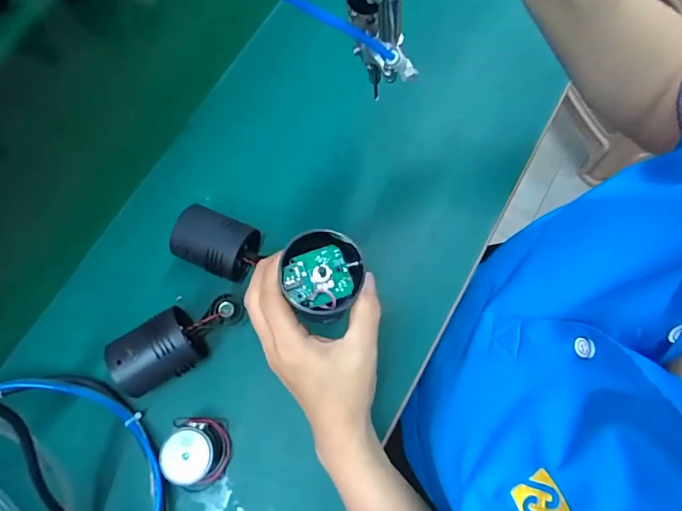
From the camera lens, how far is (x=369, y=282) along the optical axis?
30.0cm

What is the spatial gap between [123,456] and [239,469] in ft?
0.53

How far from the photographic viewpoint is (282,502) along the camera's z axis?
0.38m

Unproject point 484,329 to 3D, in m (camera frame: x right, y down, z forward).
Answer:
(0.091, 0.047, 0.274)

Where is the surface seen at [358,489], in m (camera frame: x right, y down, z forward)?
(0.012, 0.159, 0.293)

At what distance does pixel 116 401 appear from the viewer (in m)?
0.39

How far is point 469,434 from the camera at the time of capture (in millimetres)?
251

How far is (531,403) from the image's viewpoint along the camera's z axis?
0.23 metres

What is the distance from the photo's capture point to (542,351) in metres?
0.24

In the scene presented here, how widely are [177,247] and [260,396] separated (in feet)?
0.52

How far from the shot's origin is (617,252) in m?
0.23

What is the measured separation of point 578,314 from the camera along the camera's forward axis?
0.23m

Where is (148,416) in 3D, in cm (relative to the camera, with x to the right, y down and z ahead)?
(-17.7, 14.7, 39.4)

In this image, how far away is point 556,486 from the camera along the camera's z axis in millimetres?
204

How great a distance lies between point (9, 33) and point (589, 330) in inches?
27.79

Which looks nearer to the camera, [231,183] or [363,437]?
[363,437]

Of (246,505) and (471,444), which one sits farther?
(246,505)

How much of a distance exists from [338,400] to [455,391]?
3.01 inches

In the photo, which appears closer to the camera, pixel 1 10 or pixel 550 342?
pixel 550 342

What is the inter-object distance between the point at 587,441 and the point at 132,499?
45.3 cm

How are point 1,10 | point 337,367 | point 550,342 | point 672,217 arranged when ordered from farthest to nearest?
point 1,10
point 337,367
point 550,342
point 672,217

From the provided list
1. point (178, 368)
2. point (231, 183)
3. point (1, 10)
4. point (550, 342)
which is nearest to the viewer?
point (550, 342)

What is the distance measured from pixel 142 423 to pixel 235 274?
0.16m
